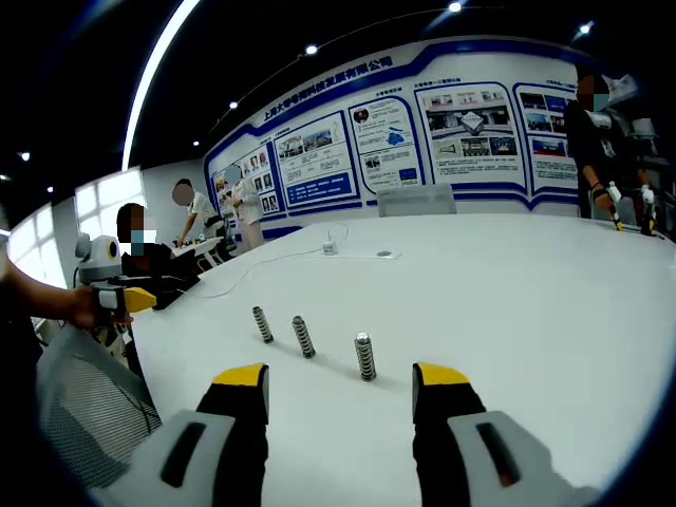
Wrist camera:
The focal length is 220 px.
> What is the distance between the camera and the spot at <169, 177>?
3.35 metres.
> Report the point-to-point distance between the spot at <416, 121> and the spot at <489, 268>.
2.00 metres.
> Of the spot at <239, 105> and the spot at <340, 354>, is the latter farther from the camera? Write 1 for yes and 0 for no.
0
